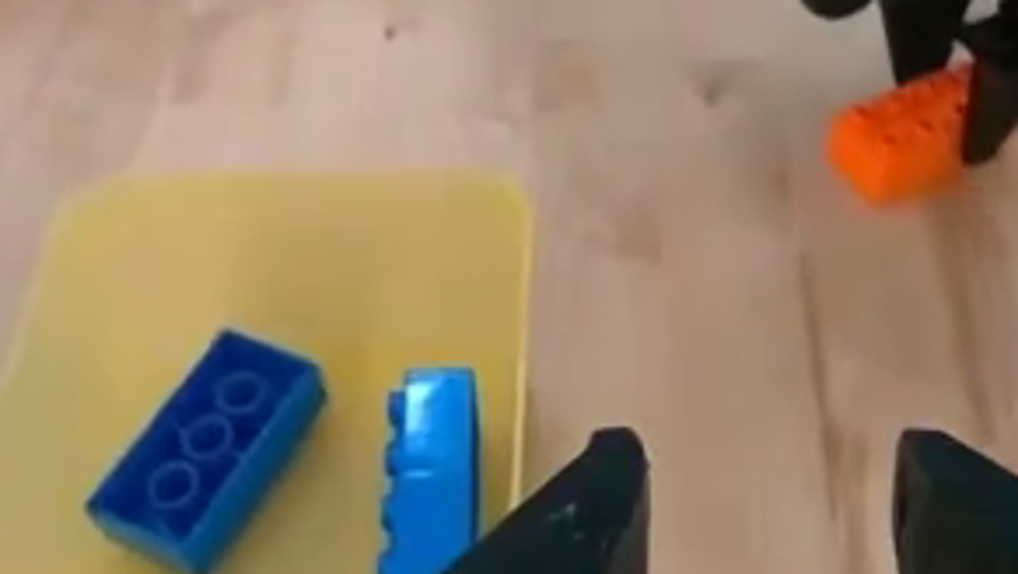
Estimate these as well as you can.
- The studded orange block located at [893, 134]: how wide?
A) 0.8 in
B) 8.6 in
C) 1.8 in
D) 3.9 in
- C
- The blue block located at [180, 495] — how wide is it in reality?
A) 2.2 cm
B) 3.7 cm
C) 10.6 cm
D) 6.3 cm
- B
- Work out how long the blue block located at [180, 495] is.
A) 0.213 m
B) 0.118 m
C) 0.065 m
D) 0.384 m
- C
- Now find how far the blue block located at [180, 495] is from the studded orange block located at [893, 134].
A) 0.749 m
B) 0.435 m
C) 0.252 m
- C
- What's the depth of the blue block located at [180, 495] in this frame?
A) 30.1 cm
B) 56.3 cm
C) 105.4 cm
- A
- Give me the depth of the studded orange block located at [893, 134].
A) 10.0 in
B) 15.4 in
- B
